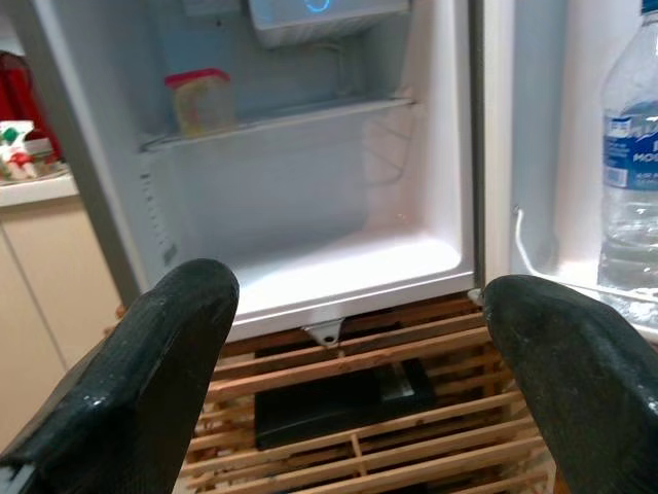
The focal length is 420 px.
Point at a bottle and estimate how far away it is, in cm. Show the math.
Position in the image: (629, 249)
Edge pixels: (628, 46), (628, 289)
Span in the image = 289 - 46 = 243 px
Real span ≈ 16.8 cm
Distance from the camera = focal length · real span / span in the image = 420 · 16.8 / 243 = 29.0 cm
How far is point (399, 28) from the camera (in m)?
0.512
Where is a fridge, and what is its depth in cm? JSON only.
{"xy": [409, 159], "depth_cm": 58.7}
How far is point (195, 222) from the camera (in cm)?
60.2
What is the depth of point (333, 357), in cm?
45.2
